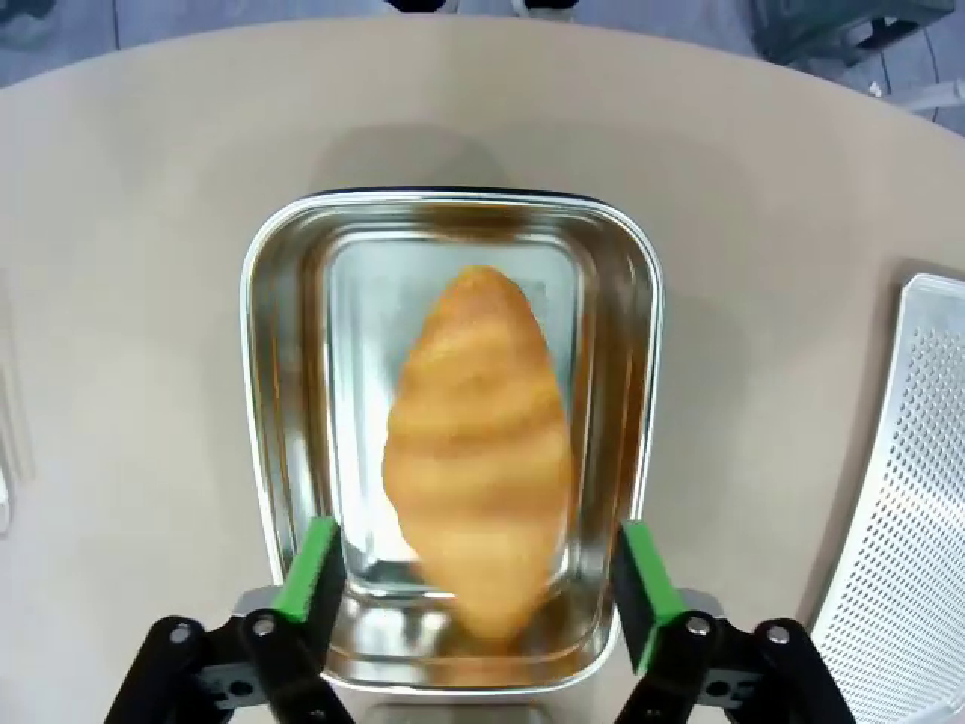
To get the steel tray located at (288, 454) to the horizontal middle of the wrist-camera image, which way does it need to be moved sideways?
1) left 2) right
2)
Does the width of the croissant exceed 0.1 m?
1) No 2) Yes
1)
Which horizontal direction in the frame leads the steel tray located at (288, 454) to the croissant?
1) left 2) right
2)
